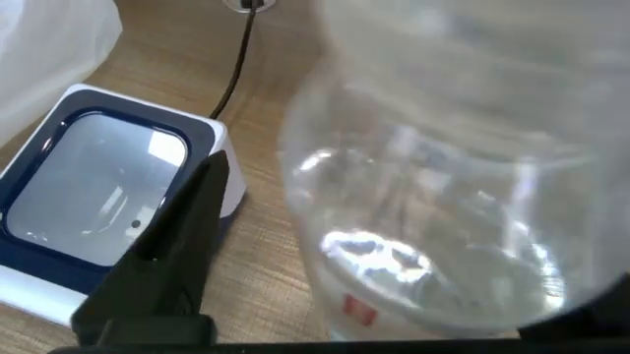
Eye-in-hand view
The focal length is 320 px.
> Measure how far the spot at pixel 67,214 and the spot at pixel 327,229 are from each other. Answer in centimetres. A rough figure will do.
14
> Measure how far the spot at pixel 276,191 and the spot at pixel 266,55 are from each other. Answer in centimetres. A rough figure will do.
14
> Measure how far the spot at pixel 16,283 and the spot at pixel 74,173 are from each other. Answer in centimetres. A rough figure will do.
6
> What's the camera depth reading for the spot at pixel 74,173? Answer in centimetres. A rough figure will do.
16
> The spot at pixel 298,171 is how far from the camera? Answer in centimetres. A rough figure will do.
23
